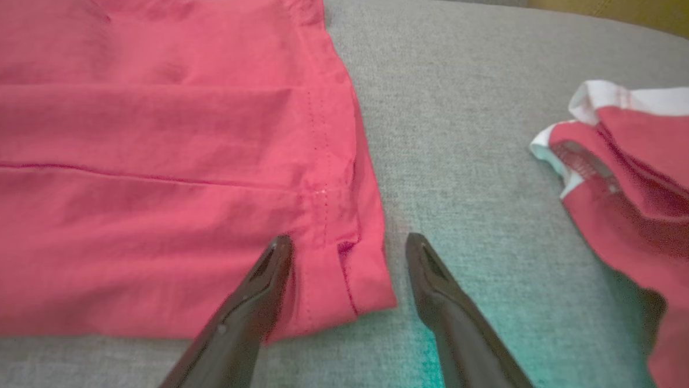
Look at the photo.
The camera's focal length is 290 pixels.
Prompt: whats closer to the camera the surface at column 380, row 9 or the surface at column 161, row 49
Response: the surface at column 161, row 49

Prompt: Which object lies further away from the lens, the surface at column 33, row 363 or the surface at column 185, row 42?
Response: the surface at column 185, row 42

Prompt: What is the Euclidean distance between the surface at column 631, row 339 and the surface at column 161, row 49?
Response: 22.8 cm

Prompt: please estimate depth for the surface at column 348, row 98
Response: 12.3 cm

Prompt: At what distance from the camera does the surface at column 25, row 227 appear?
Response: 8.6 cm

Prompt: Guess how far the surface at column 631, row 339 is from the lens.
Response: 8.9 cm

